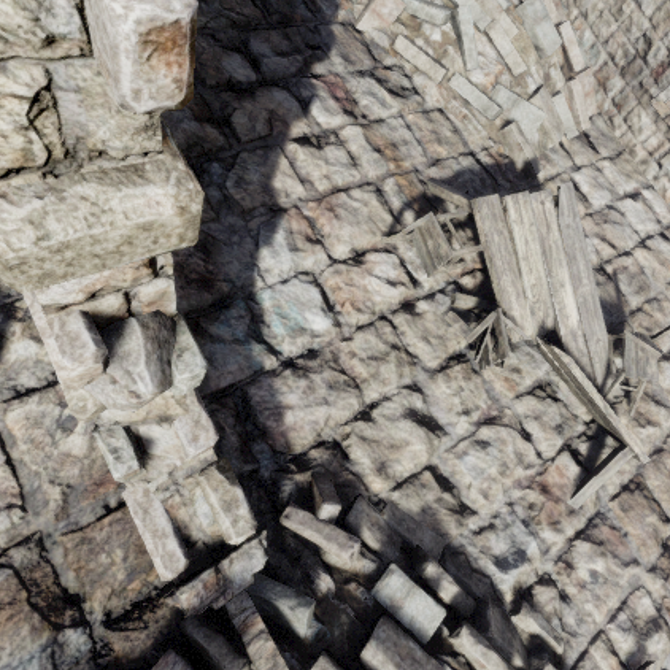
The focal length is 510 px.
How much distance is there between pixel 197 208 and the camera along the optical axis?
2.17m

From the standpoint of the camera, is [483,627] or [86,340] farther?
[483,627]

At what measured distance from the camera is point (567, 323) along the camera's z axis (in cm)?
629

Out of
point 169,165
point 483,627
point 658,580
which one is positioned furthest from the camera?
point 658,580

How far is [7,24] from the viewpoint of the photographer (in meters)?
1.48

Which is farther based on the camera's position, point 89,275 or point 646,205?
point 646,205

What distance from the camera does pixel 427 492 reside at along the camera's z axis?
5.35 m

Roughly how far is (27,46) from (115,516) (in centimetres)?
385

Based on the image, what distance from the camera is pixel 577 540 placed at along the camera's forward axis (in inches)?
224

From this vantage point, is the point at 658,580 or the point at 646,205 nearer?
the point at 658,580

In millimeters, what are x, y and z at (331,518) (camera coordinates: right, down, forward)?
(-2, 1642, 4736)

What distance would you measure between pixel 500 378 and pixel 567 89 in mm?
5664

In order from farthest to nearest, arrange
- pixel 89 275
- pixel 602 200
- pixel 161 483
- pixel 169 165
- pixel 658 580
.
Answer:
1. pixel 602 200
2. pixel 658 580
3. pixel 161 483
4. pixel 89 275
5. pixel 169 165

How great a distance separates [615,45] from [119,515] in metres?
10.2

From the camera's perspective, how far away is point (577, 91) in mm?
8198

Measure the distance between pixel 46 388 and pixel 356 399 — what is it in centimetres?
278

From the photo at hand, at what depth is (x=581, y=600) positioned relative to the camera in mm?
5448

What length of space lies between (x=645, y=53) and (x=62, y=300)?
32.0 feet

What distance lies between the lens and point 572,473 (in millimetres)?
5973

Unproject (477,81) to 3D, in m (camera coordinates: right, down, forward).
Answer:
(2.24, -3.97, 7.50)

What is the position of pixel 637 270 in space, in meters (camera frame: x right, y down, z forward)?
(4.95, -1.05, 7.70)

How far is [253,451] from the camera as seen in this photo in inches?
196

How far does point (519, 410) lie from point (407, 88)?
16.3 ft
